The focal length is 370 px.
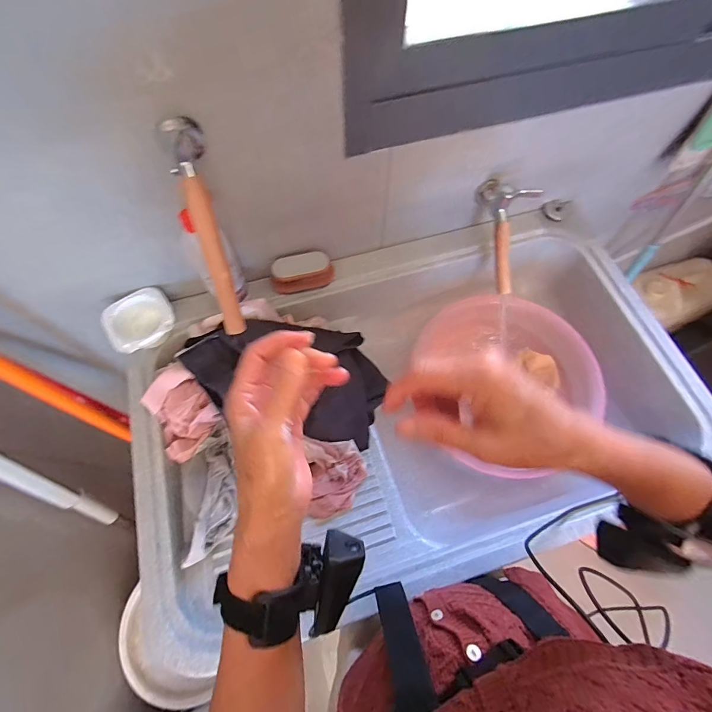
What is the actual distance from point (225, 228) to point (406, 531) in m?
0.543

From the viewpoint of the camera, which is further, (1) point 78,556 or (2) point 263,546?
(1) point 78,556

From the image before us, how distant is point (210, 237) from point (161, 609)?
18.81 inches

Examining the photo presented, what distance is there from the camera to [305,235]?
62.0 centimetres

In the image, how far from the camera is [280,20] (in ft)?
1.274

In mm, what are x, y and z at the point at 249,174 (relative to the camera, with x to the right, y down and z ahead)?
(-154, -263, 533)

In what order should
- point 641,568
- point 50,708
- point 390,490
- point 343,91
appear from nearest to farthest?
point 641,568, point 343,91, point 390,490, point 50,708

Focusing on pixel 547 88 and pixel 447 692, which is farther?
pixel 547 88

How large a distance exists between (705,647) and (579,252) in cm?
65.2

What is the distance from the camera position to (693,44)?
55.8 centimetres

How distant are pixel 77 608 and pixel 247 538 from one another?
2.686 ft

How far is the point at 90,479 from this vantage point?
33.98 inches

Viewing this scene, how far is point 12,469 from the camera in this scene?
595 mm

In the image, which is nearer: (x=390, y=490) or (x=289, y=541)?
(x=289, y=541)

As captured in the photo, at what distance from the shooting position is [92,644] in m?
0.748

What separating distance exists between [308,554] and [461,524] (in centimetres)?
45.3

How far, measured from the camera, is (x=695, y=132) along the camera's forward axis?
2.247ft

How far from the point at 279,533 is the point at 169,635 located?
1.267 feet

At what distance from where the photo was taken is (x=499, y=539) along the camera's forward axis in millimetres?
510

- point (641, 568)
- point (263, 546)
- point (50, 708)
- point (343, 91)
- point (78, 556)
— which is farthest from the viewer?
point (78, 556)

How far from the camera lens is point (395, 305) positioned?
0.809 m

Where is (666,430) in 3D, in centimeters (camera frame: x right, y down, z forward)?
(53.8, 12.9, 63.8)

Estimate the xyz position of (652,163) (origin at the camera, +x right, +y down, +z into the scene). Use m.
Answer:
(0.619, -0.401, 0.768)
